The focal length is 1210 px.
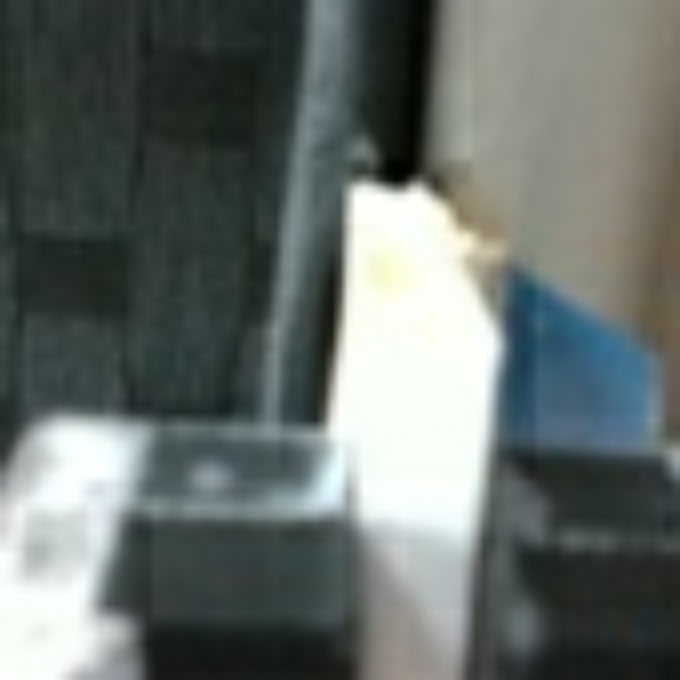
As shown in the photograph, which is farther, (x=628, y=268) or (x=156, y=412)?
(x=156, y=412)

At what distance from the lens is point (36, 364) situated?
0.40 metres

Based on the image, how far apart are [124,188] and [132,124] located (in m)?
0.02

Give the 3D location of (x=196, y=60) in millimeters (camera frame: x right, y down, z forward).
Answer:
(-42, -81, 352)

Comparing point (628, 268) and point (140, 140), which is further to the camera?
point (140, 140)

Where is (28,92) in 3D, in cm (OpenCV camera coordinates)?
(-9.0, -7.2, 35.5)

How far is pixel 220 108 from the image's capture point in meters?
0.36

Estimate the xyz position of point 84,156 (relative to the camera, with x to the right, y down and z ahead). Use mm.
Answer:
(-76, -55, 364)

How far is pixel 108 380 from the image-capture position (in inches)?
15.72

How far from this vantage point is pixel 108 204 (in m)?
0.37

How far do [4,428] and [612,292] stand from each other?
232 millimetres

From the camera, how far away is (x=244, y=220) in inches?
14.80

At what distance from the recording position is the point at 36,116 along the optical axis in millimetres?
358

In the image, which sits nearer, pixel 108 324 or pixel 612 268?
pixel 612 268

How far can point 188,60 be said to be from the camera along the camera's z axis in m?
0.35

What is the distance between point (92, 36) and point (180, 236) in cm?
6.5

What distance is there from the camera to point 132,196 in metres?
0.37

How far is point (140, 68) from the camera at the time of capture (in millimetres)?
352

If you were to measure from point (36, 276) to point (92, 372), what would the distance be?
0.123 feet

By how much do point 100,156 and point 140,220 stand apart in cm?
2.3

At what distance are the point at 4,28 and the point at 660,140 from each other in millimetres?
196
